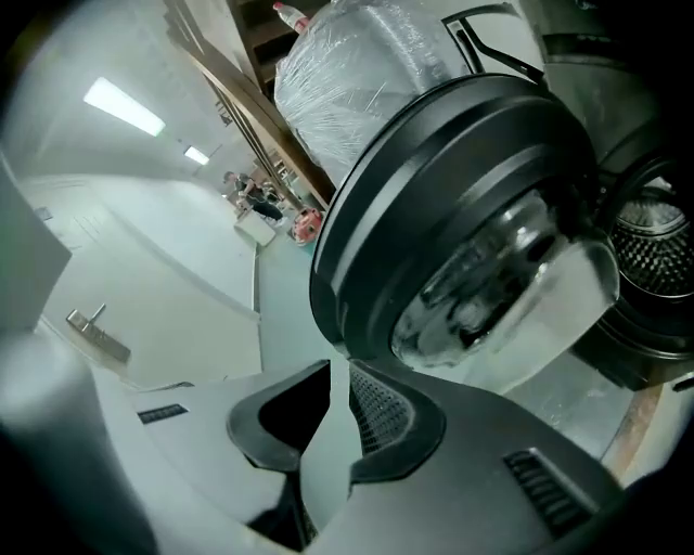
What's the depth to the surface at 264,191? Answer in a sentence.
The distance from the camera to the surface at 264,191 comes out to 2.94 m.
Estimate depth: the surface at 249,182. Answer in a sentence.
The camera sees the surface at 249,182 at a depth of 2.62 m.
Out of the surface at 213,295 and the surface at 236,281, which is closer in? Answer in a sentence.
Of the surface at 213,295 and the surface at 236,281, the lower depth value goes to the surface at 213,295.
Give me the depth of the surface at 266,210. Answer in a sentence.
Along the camera's viewing axis, the surface at 266,210 is 3.10 m out.
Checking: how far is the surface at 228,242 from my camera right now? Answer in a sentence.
The distance from the camera to the surface at 228,242 is 2.19 m.
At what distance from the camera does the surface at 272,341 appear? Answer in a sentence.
The distance from the camera to the surface at 272,341 is 1.21 m.
